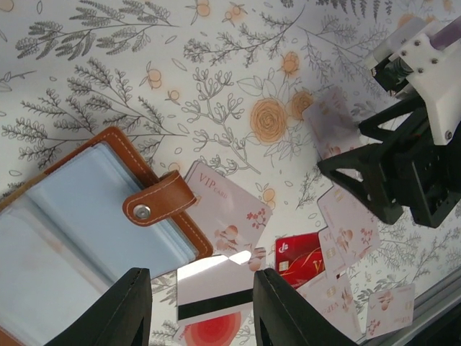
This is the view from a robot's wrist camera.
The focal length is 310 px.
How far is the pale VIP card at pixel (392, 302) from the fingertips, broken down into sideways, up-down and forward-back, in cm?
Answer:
22.9 cm to the right, 22.6 cm down and 20.1 cm forward.
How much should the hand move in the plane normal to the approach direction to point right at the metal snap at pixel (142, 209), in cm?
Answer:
3.5 cm to the left and 2.3 cm down.
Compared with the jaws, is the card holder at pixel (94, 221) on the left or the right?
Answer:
Left.
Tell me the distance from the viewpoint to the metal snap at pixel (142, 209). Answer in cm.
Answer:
17.8 cm.
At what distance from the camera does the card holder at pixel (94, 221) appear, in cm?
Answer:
19.3 cm.
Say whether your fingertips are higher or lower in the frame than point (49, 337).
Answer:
Higher.
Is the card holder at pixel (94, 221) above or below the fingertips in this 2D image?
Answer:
Above.
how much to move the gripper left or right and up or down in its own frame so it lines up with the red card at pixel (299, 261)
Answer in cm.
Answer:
9.4 cm to the right and 13.3 cm down.
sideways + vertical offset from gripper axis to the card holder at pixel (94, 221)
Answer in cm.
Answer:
6.8 cm to the left and 3.8 cm down.
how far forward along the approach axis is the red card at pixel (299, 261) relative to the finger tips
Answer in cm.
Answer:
16.6 cm.
